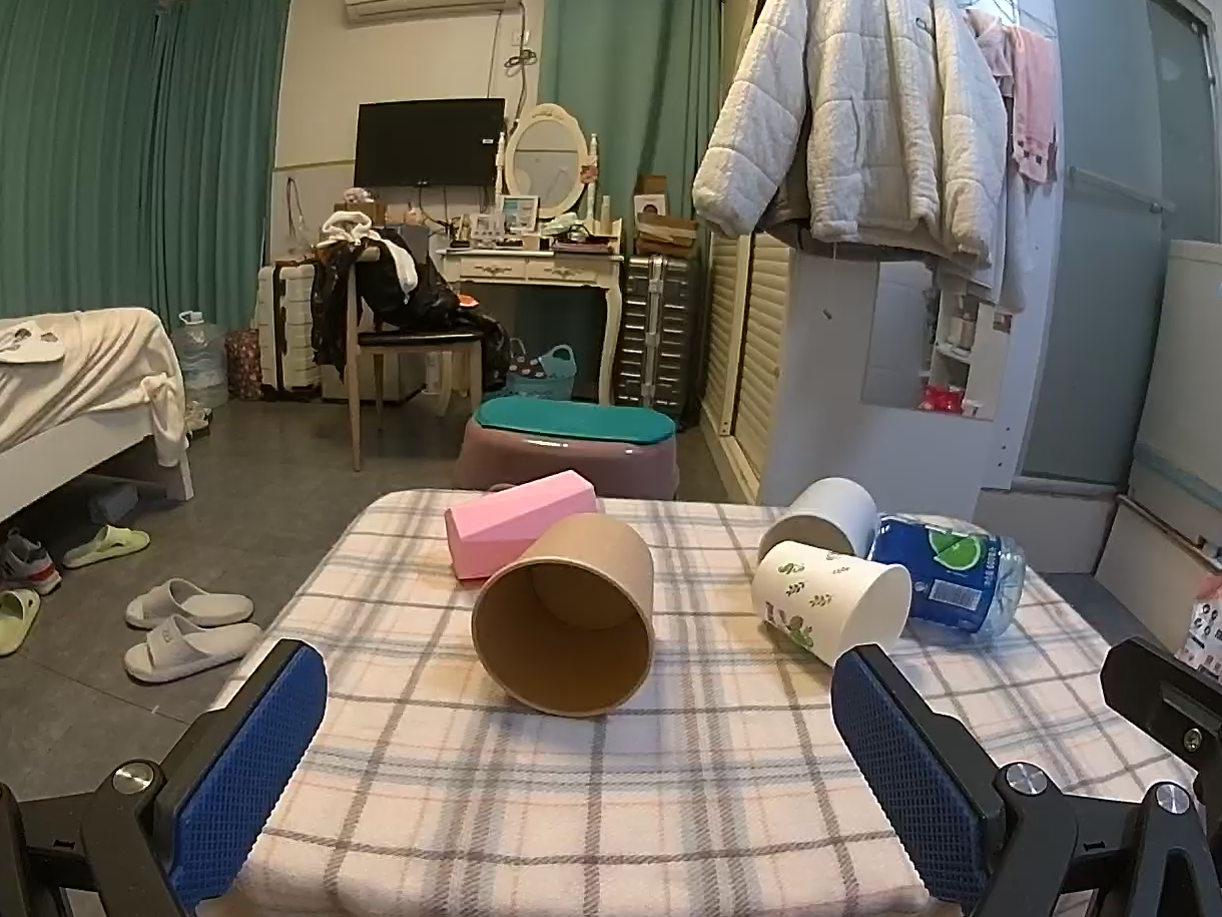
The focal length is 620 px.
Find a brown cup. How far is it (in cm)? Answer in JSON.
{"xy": [567, 628], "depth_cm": 35.2}
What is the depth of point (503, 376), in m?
1.950
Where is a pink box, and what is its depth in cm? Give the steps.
Location: (519, 516)
Edges: (449, 549), (595, 494)
Apparent size = sqrt((595 - 449)**2 + (549 - 494)**2) = 156 px
Physical size ~ 10.5 cm
Depth = focal length * physical size / apparent size = 620 * 10.5 / 156 = 41.7 cm
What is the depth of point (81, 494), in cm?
147.9
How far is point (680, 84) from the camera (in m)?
2.397
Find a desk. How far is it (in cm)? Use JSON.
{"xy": [562, 796], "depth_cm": 24.4}
